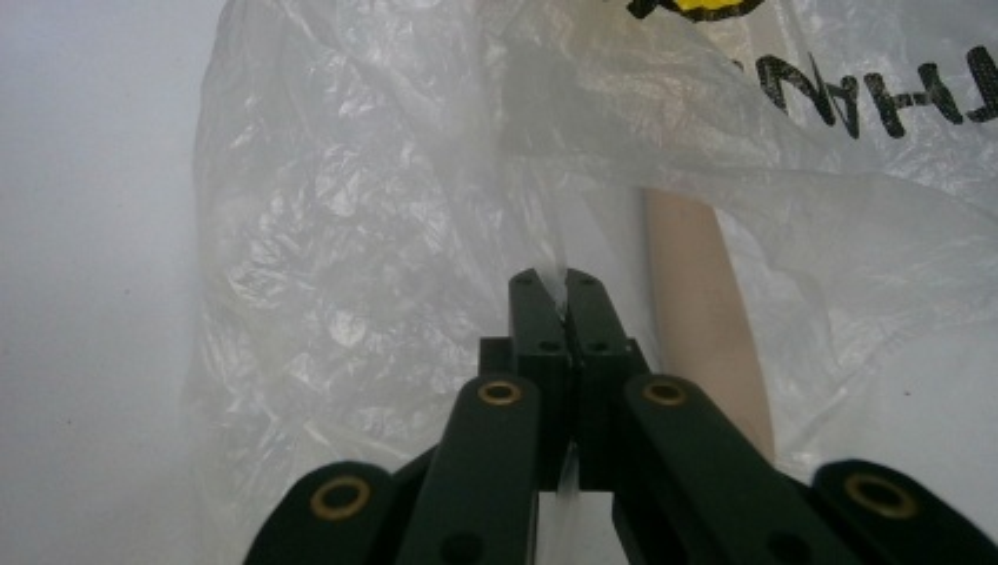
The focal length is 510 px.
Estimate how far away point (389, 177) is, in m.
0.155
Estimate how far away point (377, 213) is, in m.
0.147
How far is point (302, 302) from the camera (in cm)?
12.3
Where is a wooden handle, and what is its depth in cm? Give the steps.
Pixel: (707, 330)
Edges: (659, 338), (746, 316)
Size in pixels = √((746 − 659)² + (338 − 316)²) = 90 px
Real size ≈ 2.2 cm
Distance from the camera = focal length × real size / size in pixels = 510 × 2.2 / 90 = 12.5 cm
